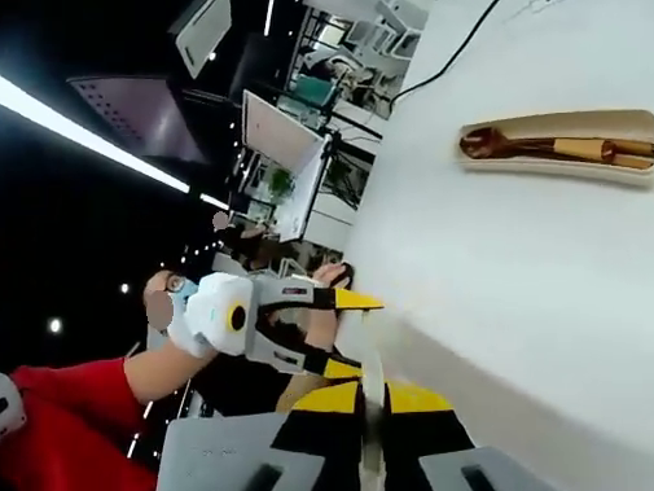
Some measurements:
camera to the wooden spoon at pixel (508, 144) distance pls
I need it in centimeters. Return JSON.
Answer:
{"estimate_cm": 20.5}
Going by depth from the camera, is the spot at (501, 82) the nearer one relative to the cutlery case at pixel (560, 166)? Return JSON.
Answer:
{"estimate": false}
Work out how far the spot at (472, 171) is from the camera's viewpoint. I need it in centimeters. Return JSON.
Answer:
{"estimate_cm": 27.3}
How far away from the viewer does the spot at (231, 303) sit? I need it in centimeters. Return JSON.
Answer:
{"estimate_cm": 22.8}
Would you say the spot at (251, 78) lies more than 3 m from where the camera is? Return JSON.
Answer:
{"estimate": false}
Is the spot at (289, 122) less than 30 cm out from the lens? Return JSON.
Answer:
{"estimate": false}
